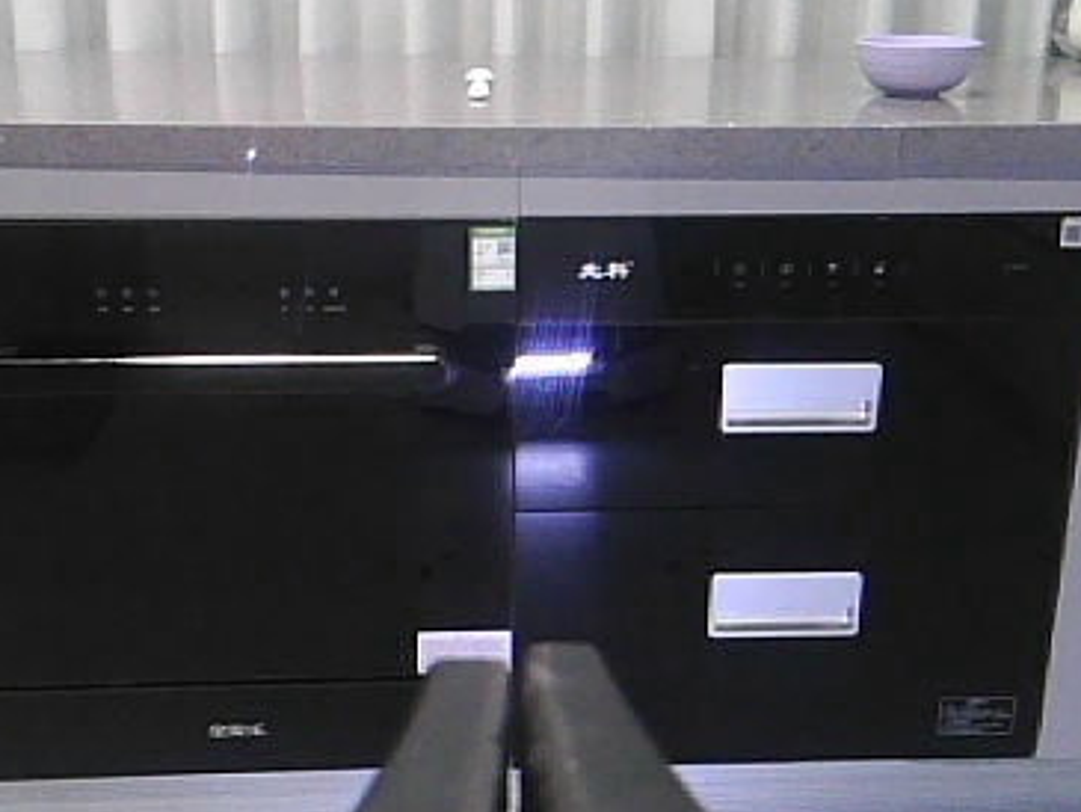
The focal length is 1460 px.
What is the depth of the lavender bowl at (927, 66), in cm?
148.7
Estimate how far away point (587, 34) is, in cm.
200.6
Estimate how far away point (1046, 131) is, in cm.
140.6
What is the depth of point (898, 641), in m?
1.594
